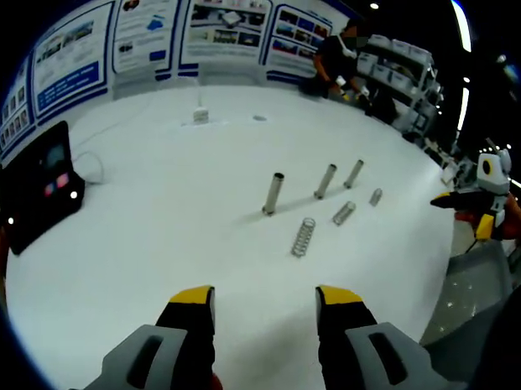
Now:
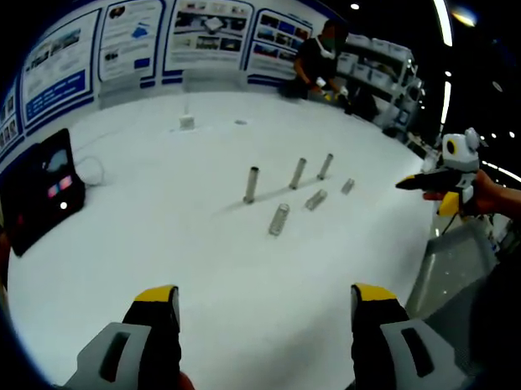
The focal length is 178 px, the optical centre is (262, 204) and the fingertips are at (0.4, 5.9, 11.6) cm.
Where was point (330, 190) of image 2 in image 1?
[358, 202]
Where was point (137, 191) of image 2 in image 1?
[140, 193]
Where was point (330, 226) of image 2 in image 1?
[359, 245]
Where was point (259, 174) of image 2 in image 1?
[283, 182]
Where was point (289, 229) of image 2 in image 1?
[314, 247]
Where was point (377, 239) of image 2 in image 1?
[404, 259]
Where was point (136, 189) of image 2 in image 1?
[139, 190]
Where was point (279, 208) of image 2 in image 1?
[304, 223]
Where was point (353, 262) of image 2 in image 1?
[380, 287]
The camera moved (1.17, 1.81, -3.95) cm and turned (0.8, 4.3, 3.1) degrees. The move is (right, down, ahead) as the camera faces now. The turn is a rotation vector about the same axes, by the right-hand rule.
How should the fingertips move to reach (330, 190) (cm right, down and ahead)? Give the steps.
In image 1: (358, 202)
Lens distortion: too large to triangulate
Depth ≈ 33.2 cm
Right of the camera ≈ 13.4 cm
Down from the camera ≈ -2.7 cm
From the fingertips = (right, down, depth) - fingertips = (13.4, -2.7, 33.2) - (0.4, 5.9, 11.6) = (13.0, -8.6, 21.6) cm
Is that point where the fingertips would close? no
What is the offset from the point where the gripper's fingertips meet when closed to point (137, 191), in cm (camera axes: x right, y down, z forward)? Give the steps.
In image 1: (140, 193)
Lens distortion: too large to triangulate
Depth ≈ 23.1 cm
Right of the camera ≈ -19.7 cm
Down from the camera ≈ -2.1 cm
From the fingertips = (right, down, depth) - fingertips = (-19.7, -2.1, 23.1) - (0.4, 5.9, 11.6) = (-20.1, -8.0, 11.5) cm
Is that point where the fingertips would close? no
